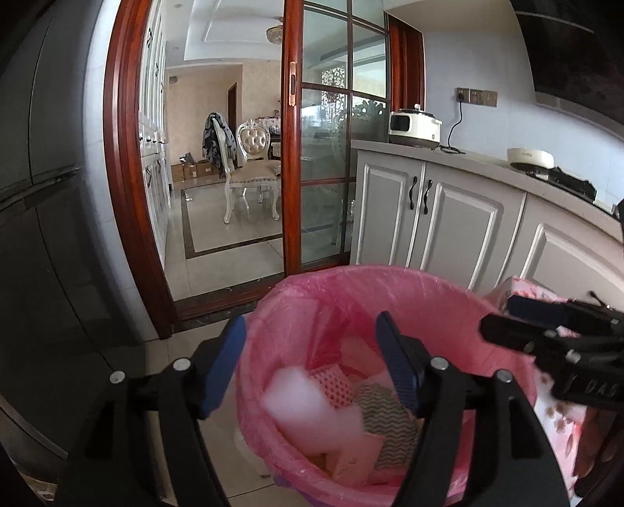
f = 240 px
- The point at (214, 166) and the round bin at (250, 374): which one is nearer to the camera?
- The round bin at (250, 374)
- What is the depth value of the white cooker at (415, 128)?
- 92.2cm
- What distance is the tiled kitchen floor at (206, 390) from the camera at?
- 6.7cm
